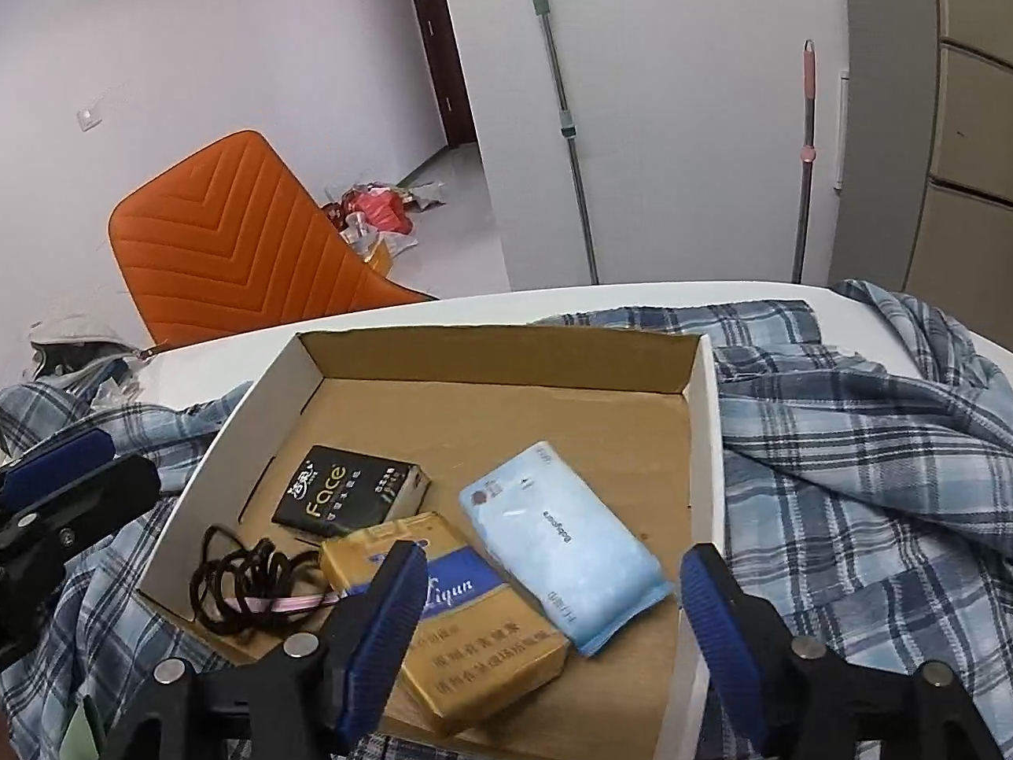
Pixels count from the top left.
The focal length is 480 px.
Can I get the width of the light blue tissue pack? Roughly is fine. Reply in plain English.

I'd put it at 0.04 m.

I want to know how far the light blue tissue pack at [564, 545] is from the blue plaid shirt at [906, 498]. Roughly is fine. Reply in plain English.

About 0.15 m, straight-line.

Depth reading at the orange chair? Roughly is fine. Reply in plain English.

Roughly 0.68 m.

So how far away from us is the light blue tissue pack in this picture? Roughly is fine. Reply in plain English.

0.17 m or so.

